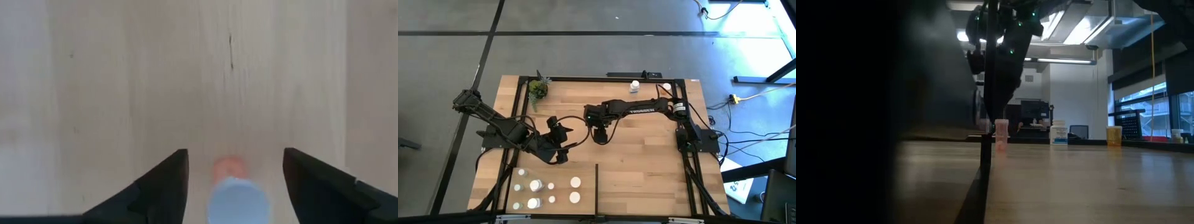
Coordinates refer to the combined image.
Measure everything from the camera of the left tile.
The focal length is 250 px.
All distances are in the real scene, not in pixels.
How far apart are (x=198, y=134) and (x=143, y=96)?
0.043 metres

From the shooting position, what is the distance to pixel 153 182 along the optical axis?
7.4cm

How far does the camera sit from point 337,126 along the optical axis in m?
0.158

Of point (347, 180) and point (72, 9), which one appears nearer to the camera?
point (347, 180)

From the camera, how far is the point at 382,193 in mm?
64

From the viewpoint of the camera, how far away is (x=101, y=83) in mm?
168

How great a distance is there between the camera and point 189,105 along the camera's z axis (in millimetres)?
165

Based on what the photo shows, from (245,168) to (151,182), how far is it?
10.0 cm

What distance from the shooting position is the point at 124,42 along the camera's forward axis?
16.6 centimetres

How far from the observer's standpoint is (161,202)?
68mm

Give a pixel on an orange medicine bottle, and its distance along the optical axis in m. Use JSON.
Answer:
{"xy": [235, 207], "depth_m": 0.104}

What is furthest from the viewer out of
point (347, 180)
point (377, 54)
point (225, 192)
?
point (377, 54)

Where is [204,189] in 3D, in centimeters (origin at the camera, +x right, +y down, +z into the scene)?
(0.4, 5.1, 16.6)

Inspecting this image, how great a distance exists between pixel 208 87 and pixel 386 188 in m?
0.136

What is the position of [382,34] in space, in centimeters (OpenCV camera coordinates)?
(11.8, -5.0, 15.4)

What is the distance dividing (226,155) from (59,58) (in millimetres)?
126

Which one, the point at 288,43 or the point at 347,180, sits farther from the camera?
the point at 288,43

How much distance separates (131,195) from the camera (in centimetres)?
6.7
